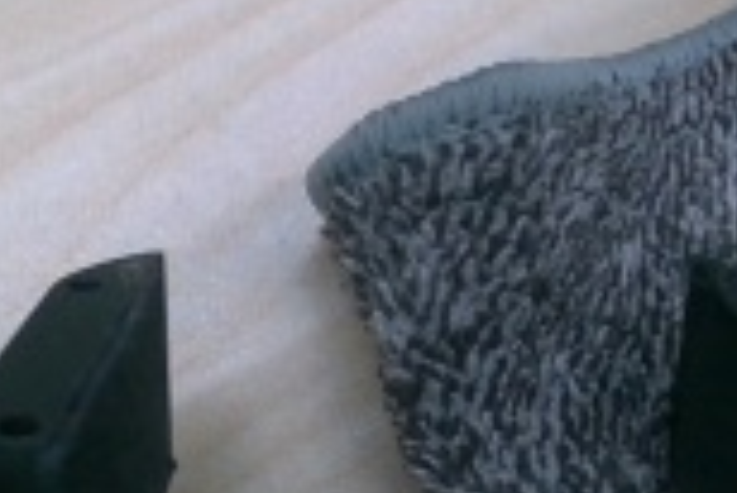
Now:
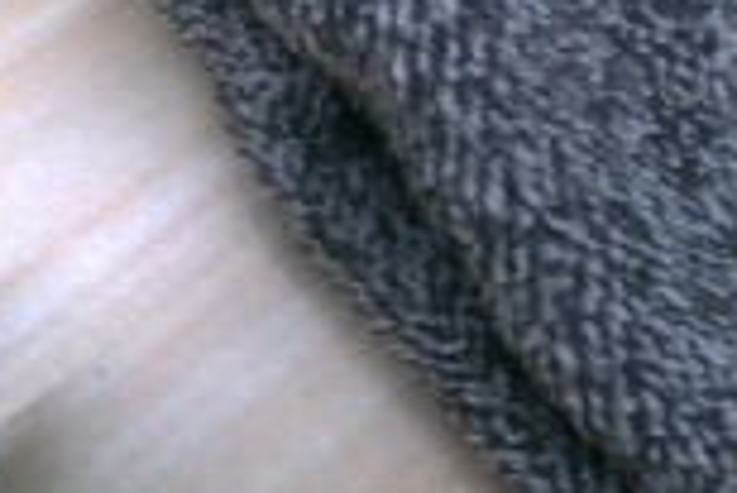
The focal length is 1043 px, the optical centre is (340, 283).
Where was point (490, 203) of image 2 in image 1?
moved
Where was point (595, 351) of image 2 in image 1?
moved
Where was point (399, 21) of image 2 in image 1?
moved
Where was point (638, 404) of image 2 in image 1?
moved
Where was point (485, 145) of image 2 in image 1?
moved
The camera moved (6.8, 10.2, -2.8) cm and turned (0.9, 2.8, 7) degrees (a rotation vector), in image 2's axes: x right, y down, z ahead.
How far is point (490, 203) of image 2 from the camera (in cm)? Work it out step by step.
Same point in image 1: it moved, so can't triangulate
Depth by eye: about 8.2 cm
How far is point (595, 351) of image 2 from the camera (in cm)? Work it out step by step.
Same point in image 1: it moved, so can't triangulate
Depth by eye: about 8.1 cm
